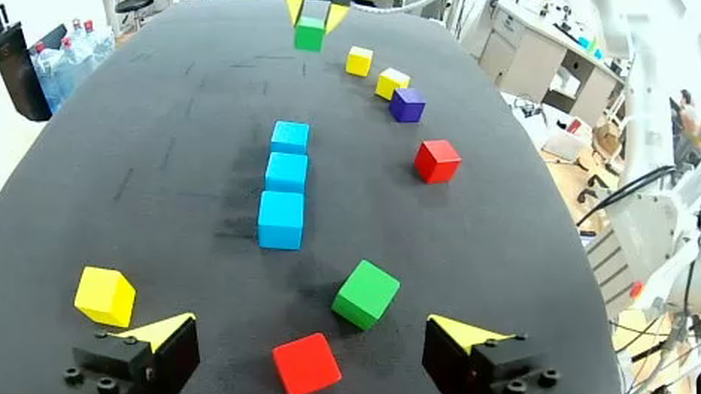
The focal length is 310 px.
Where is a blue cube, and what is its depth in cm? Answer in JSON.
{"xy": [281, 209], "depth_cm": 21.7}
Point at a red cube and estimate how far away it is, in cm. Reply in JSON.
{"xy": [306, 366], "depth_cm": 15.3}
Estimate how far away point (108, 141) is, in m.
0.288
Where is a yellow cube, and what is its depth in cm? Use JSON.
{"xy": [105, 299], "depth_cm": 16.0}
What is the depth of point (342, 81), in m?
0.396
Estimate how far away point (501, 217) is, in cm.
27.4
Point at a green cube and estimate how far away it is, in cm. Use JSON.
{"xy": [370, 288], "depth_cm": 18.6}
